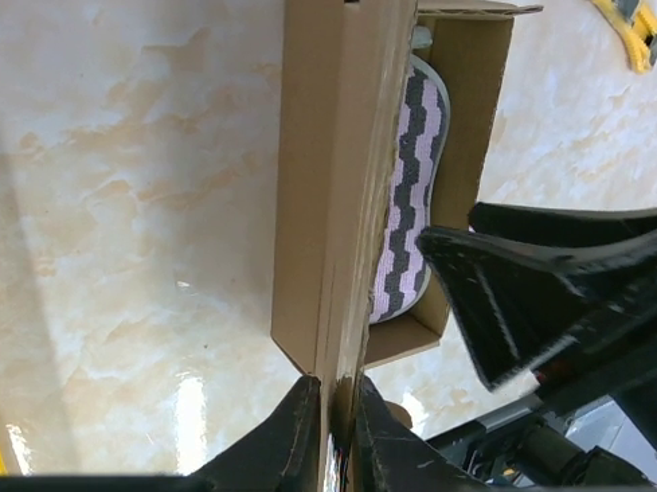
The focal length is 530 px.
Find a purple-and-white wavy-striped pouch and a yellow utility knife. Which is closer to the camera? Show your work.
Purple-and-white wavy-striped pouch: pixel (402, 276), depth ≈ 30.2 cm
Yellow utility knife: pixel (629, 16), depth ≈ 35.0 cm
Compare the depths: 30.2 < 35.0
Closer: purple-and-white wavy-striped pouch
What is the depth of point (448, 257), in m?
0.232
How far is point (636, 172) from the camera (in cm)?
47.9
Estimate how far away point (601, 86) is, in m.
0.386
